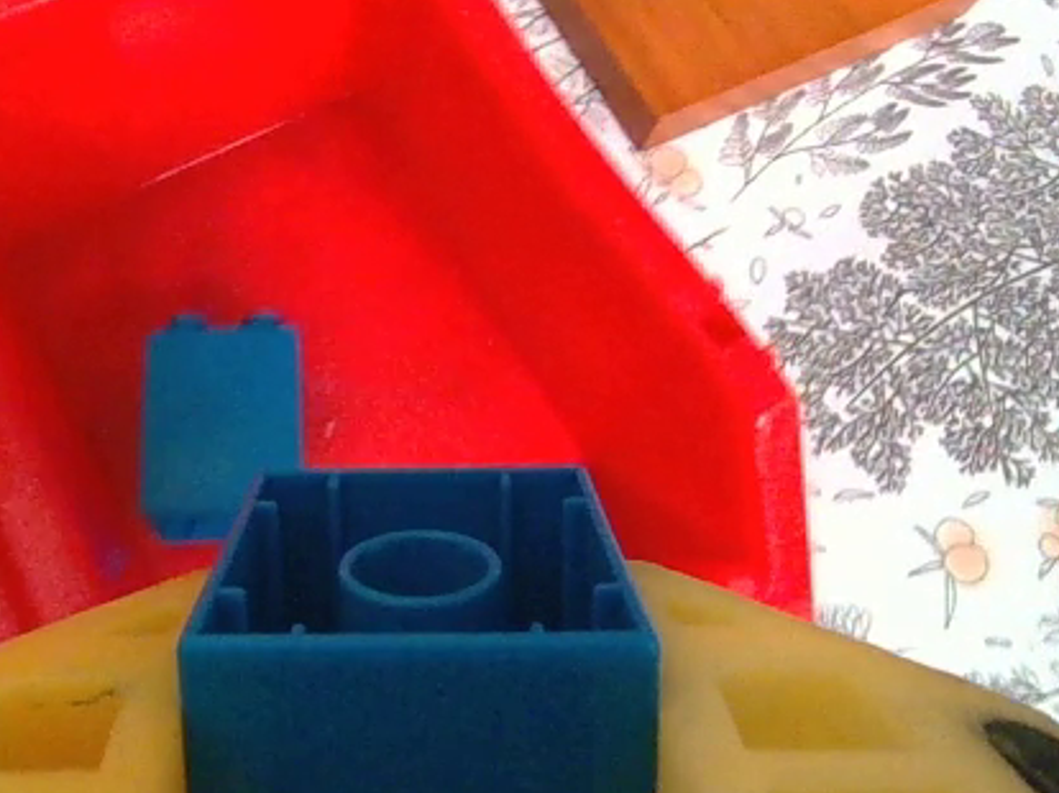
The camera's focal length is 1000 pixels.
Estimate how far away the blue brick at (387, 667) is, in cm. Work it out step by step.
True span: about 3.2 cm
Edge pixels: (180, 667), (658, 667)
Span in the image = 658 - 180 = 478 px
Distance = focal length * true span / span in the image = 1000 * 3.2 / 478 = 6.7 cm
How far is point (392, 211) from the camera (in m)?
0.26
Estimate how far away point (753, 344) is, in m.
0.17
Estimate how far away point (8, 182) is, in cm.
22.3
